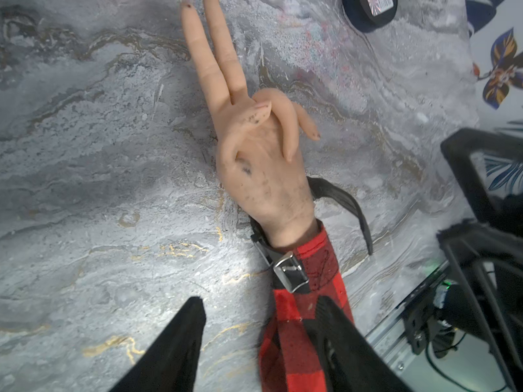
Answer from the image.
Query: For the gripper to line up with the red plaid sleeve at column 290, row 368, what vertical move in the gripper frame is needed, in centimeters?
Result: down: 11.7 cm
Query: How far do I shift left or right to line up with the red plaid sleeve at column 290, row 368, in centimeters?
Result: right: 2.5 cm
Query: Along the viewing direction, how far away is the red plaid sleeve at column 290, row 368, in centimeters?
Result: 17.9 cm
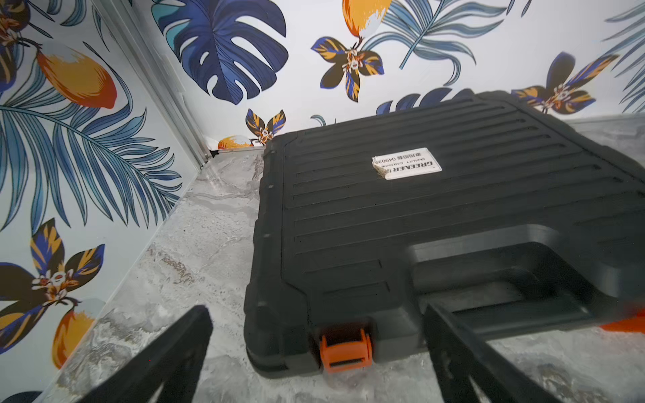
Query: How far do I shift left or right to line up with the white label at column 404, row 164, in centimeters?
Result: right: 9.5 cm
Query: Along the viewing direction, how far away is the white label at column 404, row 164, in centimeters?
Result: 24.7 cm
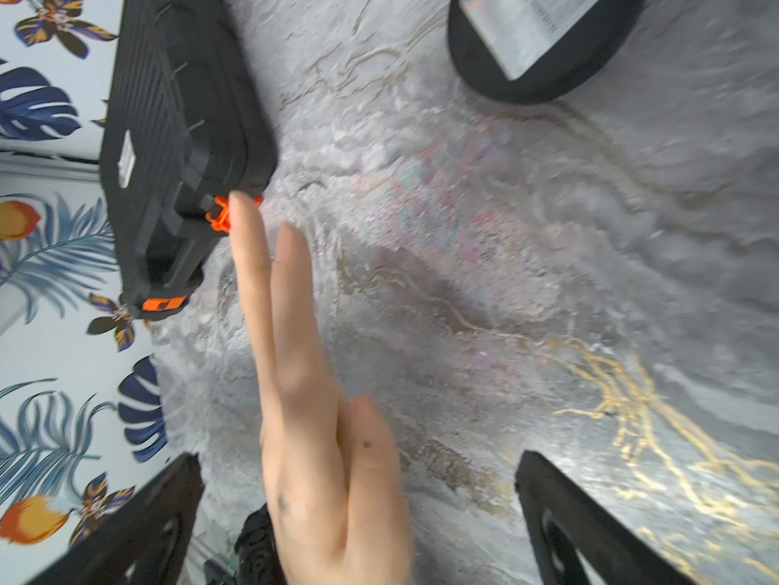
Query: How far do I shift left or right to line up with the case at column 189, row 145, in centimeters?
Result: left: 14.2 cm
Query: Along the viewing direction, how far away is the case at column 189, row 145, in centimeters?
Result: 26.4 cm
